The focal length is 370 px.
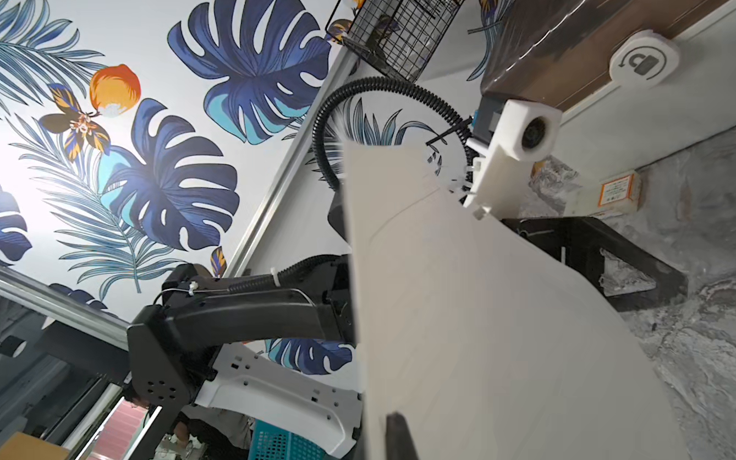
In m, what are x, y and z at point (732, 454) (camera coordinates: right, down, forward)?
(0.267, 0.153, 0.255)

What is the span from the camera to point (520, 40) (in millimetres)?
419

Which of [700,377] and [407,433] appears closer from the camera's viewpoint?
[407,433]

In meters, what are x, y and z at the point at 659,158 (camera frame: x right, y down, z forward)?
(0.356, -0.081, 0.429)

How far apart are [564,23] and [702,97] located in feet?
0.506

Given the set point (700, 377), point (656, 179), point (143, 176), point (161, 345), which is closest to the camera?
point (700, 377)

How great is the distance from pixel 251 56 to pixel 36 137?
0.397 metres

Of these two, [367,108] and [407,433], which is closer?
[407,433]

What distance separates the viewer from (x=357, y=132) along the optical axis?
0.722 meters

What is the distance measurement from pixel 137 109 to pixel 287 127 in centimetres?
25.4

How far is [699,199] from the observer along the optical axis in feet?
1.186

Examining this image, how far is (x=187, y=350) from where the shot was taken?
39.6 centimetres

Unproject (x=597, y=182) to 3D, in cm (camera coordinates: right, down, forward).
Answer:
(32.4, -6.2, 50.1)

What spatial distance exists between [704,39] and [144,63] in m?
0.755

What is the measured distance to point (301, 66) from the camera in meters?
0.650

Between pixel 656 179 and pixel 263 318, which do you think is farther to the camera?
pixel 656 179

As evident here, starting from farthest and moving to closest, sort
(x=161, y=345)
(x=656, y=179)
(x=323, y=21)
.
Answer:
1. (x=323, y=21)
2. (x=656, y=179)
3. (x=161, y=345)

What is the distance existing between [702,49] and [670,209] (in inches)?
6.03

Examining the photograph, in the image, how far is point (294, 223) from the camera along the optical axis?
2.405 feet

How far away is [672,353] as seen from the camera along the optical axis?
1.057ft

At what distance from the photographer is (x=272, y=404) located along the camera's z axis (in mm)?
438

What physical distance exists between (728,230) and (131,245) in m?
0.890

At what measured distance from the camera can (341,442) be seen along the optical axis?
0.454 m
